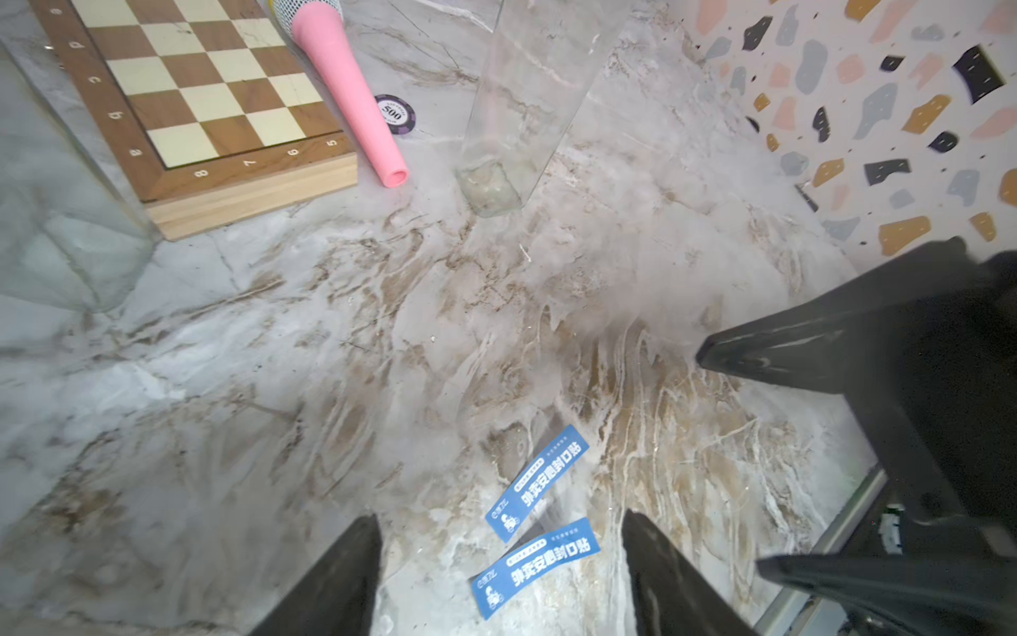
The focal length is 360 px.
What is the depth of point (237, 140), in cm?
21.6
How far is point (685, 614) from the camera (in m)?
0.062
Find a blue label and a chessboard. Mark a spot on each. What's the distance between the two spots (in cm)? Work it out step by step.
Blue label: at (563, 546), depth ≈ 21.4 cm
Chessboard: at (228, 140), depth ≈ 21.4 cm
Difference across the image ≈ 30.5 cm
Depth difference = 21.4 - 21.4 = 0.0 cm
Straight-line distance = √(difference across the image² + depth difference²) = √(30.5² + 0.0²) = 30.5 cm
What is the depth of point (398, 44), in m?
0.340
